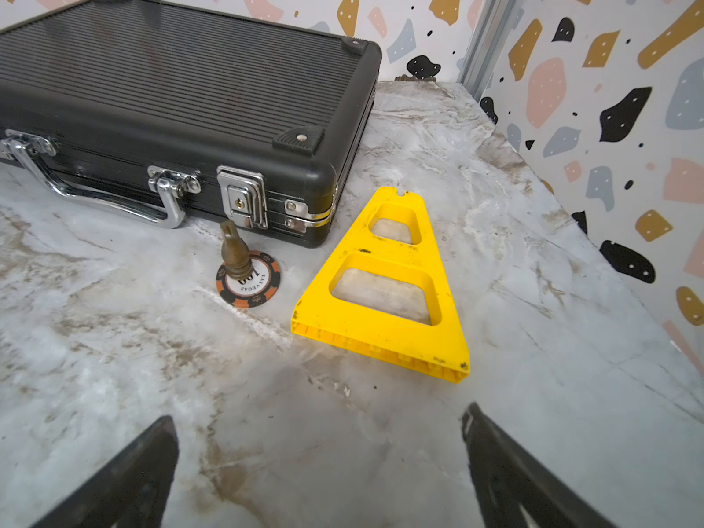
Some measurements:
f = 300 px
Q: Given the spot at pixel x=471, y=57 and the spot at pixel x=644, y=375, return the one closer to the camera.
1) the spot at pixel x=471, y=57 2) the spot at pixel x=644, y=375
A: 2
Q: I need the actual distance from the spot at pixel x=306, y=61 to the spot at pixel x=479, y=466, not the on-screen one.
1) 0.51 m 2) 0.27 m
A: 2
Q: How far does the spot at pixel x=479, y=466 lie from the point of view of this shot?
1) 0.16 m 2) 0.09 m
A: 2
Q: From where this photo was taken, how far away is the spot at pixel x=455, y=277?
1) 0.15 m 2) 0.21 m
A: 2
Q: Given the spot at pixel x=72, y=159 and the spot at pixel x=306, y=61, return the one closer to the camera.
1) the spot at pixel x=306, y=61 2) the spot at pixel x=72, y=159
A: 2
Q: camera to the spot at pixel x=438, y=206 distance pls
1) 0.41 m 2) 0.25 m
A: 2
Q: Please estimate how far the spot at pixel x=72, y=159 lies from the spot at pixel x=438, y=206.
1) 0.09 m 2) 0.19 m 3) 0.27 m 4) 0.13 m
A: 3
